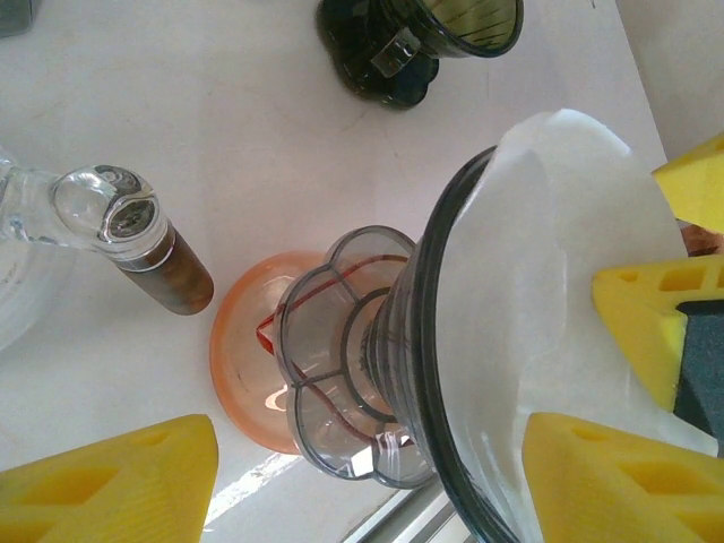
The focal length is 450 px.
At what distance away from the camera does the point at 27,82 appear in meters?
0.19

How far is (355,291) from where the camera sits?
0.16 m

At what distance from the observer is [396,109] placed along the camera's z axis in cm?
31.1

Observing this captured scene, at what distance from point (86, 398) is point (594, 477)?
19.5cm

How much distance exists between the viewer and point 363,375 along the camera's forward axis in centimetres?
15.6

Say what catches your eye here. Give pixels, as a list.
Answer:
- dripper (475,373)

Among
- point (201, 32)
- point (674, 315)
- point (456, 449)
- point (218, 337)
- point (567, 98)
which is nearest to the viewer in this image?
point (456, 449)

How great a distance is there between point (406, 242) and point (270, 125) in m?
0.13

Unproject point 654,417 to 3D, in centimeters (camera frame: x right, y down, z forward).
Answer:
(8.4, 4.2, 12.7)

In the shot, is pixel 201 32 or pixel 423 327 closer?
pixel 423 327

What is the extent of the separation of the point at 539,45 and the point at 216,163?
359mm

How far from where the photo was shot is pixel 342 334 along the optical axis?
0.16m

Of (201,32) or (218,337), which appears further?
(201,32)

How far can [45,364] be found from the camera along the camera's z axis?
7.12 inches

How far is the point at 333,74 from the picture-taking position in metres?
0.28

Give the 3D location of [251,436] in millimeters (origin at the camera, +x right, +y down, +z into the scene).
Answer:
(-55, 81, 218)

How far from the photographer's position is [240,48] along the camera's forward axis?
25.1cm

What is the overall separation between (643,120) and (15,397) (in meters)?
0.65
